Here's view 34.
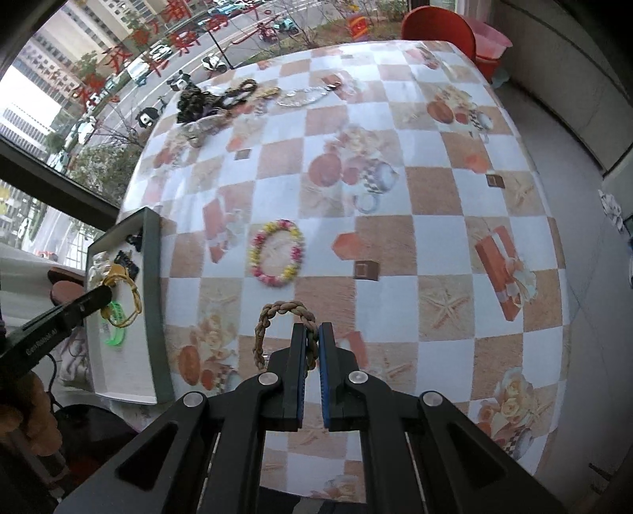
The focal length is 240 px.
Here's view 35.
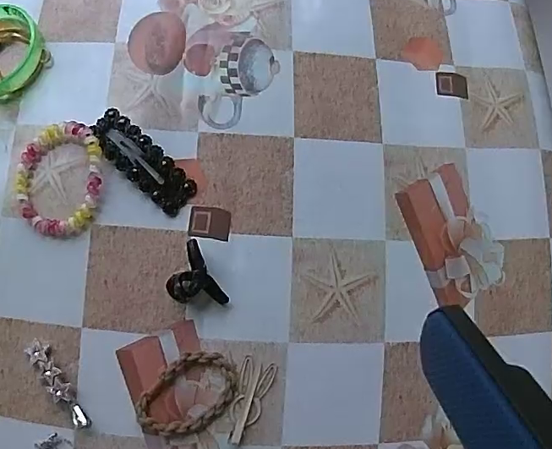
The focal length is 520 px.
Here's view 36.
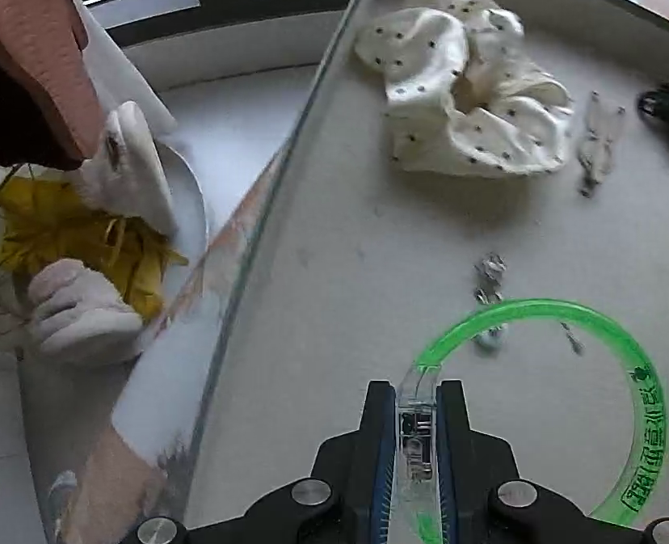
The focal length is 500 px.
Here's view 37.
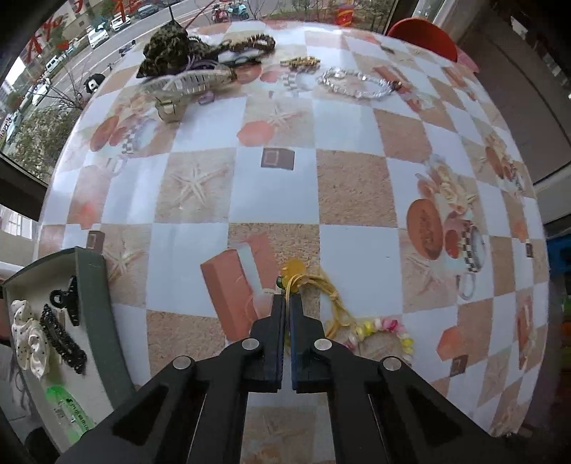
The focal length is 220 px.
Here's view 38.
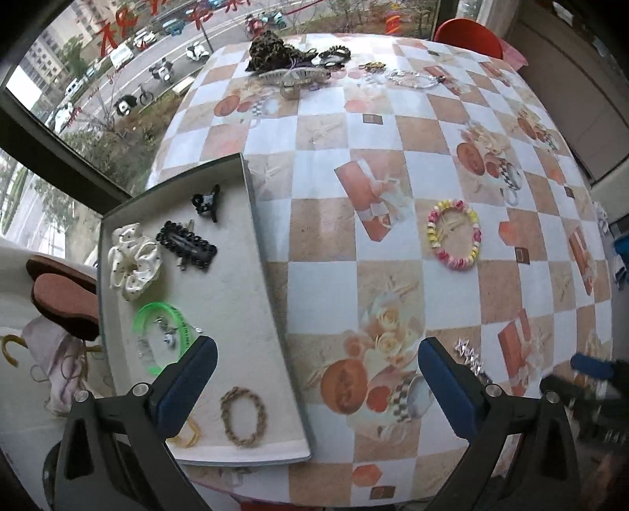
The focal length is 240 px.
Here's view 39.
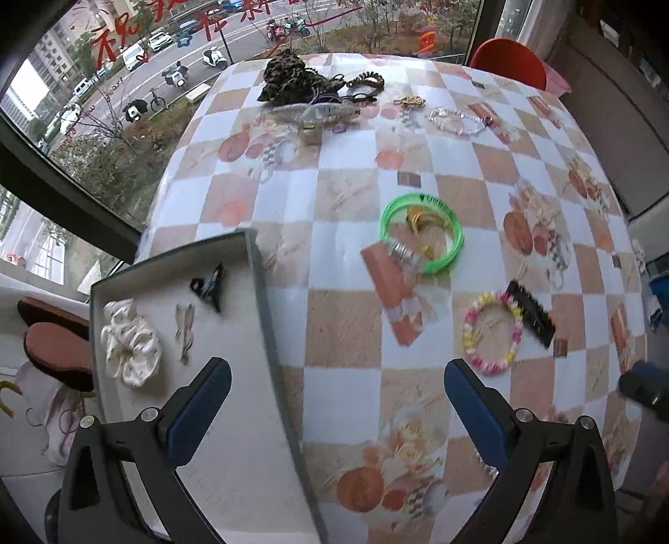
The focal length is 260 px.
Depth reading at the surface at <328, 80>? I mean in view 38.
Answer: The distance between the lens and the surface at <328, 80> is 29.2 centimeters.
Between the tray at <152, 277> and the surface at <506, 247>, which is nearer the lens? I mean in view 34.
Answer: The surface at <506, 247> and the tray at <152, 277> differ in depth, and the closer of them is the surface at <506, 247>.
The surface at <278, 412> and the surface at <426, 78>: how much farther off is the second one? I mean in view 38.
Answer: From the viewpoint, the surface at <426, 78> is farther than the surface at <278, 412> by approximately 9.1 centimeters.
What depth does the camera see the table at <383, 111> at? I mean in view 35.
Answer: The table at <383, 111> appears at a camera distance of 36.1 centimeters.
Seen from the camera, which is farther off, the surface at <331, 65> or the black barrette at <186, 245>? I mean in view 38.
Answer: Between the surface at <331, 65> and the black barrette at <186, 245>, the one lying at greater depth is the surface at <331, 65>.
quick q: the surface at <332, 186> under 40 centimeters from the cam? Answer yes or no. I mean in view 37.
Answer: yes
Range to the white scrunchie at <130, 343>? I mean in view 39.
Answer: The range from the camera to the white scrunchie at <130, 343> is 18.3 centimeters.
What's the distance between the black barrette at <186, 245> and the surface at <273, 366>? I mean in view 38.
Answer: The black barrette at <186, 245> and the surface at <273, 366> sit about 15.1 centimeters from each other.
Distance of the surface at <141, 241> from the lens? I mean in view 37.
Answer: The photo places the surface at <141, 241> at a depth of 14.7 centimeters.
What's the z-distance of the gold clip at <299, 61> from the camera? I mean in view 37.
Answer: The depth at the gold clip at <299, 61> is 19.9 centimeters.
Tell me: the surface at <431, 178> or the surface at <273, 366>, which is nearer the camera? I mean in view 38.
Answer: In the comparison between the surface at <431, 178> and the surface at <273, 366>, the closer to the camera is the surface at <273, 366>.
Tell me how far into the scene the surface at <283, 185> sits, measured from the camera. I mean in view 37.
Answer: The distance between the camera and the surface at <283, 185> comes out to 16.2 centimeters.
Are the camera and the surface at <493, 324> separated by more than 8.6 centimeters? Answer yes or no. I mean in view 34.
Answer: yes
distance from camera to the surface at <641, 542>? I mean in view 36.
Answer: The estimated depth of the surface at <641, 542> from the camera is 5.8 centimeters.
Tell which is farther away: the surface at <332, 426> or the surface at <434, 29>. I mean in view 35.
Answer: From the camera's viewpoint, the farther of the surface at <332, 426> and the surface at <434, 29> is the surface at <434, 29>.
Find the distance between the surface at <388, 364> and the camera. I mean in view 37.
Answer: The surface at <388, 364> appears at a camera distance of 6.3 centimeters.
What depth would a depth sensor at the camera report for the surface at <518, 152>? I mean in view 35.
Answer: The distance between the lens and the surface at <518, 152> is 36.1 centimeters.
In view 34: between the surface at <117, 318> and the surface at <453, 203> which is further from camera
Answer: In terms of distance to the camera, between the surface at <117, 318> and the surface at <453, 203> the larger belongs to the surface at <117, 318>.
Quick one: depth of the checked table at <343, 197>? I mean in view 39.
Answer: From where the picture was taken, the checked table at <343, 197> is about 24.9 centimeters away.
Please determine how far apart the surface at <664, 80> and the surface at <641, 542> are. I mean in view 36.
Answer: The surface at <641, 542> lies at a distance from the surface at <664, 80> of about 24.4 centimeters.
